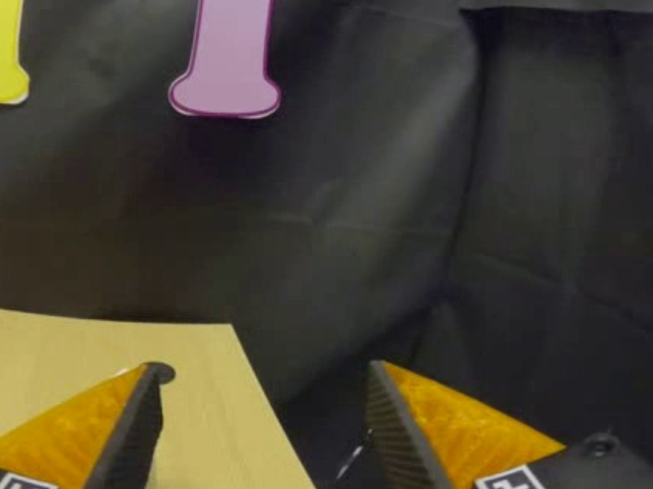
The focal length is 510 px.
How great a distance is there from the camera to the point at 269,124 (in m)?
0.744

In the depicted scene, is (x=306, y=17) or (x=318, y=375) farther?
(x=318, y=375)

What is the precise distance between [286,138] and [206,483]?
56.4 centimetres

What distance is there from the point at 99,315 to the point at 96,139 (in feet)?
1.076

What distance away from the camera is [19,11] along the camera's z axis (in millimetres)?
544

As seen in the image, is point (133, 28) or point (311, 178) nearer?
point (133, 28)

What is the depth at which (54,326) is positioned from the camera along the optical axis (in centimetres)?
73.5

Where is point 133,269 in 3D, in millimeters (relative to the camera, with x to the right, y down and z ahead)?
(-298, 47, 752)

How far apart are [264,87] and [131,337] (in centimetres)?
49.1

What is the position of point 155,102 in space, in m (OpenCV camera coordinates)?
(-0.238, -0.227, 0.659)

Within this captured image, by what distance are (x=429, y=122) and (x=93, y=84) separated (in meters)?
0.574

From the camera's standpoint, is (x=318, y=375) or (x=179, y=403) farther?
(x=318, y=375)

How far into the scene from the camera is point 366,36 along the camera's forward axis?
2.535 feet

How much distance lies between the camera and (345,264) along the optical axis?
0.895 meters

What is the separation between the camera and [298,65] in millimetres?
729

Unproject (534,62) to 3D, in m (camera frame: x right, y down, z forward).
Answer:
(0.388, -0.356, 0.810)

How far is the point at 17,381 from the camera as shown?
57.8 cm

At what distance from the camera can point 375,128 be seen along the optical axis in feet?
2.756

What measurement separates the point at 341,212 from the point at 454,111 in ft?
1.010

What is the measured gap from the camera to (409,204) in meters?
0.916

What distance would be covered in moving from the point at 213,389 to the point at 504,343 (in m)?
0.540
